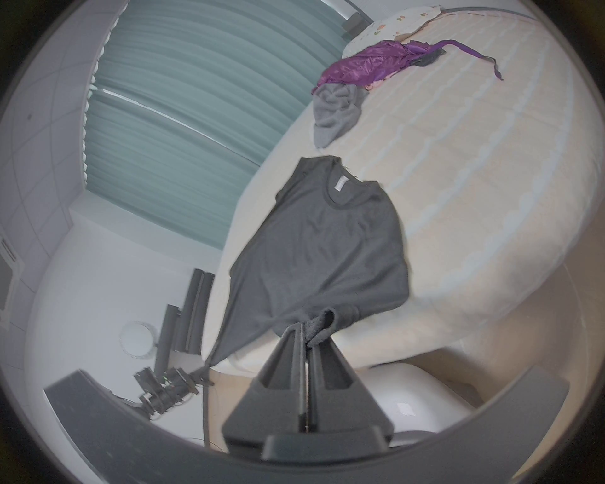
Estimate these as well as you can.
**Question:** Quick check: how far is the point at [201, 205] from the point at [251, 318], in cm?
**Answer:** The distance is about 209.5 centimeters.

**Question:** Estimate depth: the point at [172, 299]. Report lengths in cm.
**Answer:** Maybe 178.5 centimeters.

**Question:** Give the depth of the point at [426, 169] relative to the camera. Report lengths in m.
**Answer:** Roughly 0.177 meters.

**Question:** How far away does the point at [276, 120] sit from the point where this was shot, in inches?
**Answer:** It's roughly 52.9 inches from the lens.

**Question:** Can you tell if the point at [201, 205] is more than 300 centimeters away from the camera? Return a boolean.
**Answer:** False

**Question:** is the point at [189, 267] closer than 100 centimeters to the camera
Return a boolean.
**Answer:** False

